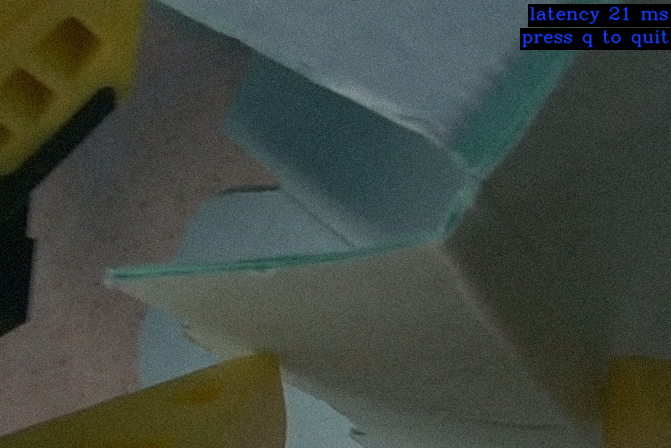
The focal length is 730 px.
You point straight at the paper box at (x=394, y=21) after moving 0.005 metres left and 0.047 metres up.
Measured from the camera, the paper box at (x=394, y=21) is 0.079 metres away.
